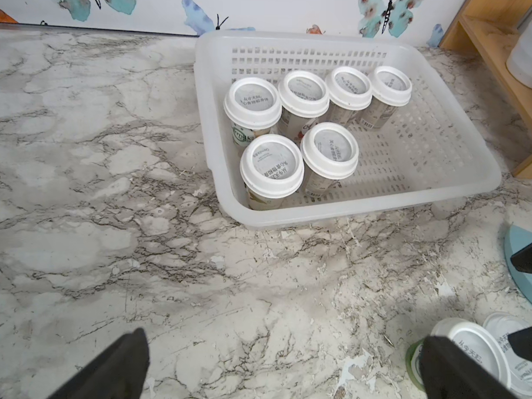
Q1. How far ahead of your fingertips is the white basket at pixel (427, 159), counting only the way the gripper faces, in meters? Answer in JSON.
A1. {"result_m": 0.323}

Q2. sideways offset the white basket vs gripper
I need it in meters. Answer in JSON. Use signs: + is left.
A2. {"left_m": -0.207}

